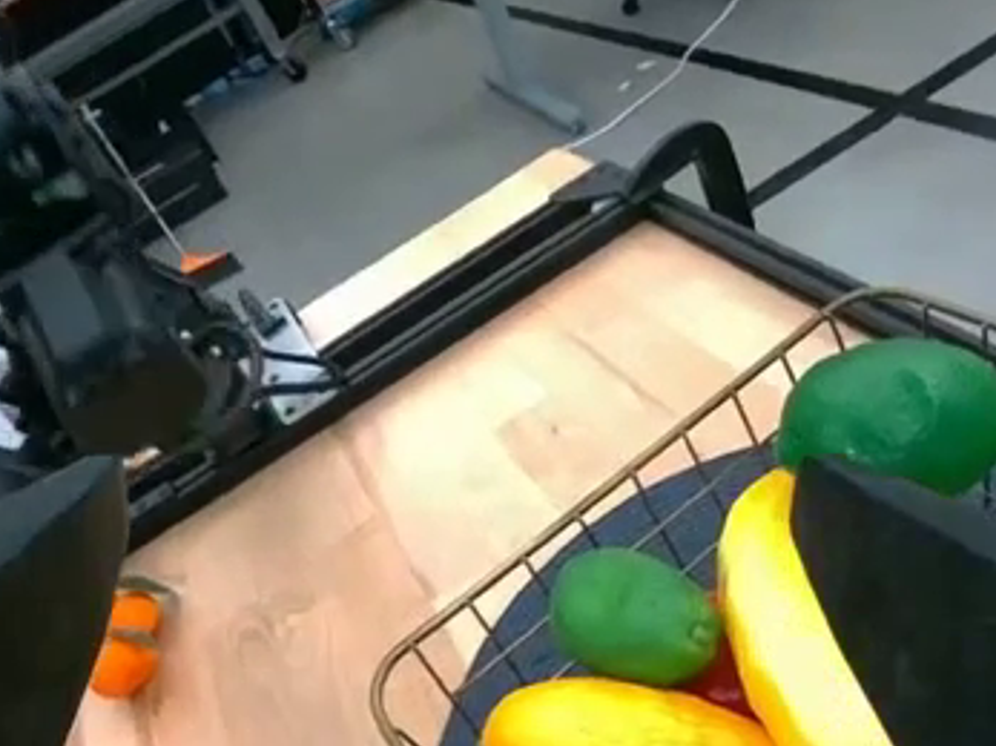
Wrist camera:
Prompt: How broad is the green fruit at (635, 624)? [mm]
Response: Around 59 mm

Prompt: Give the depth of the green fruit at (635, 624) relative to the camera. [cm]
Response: Around 32.7 cm

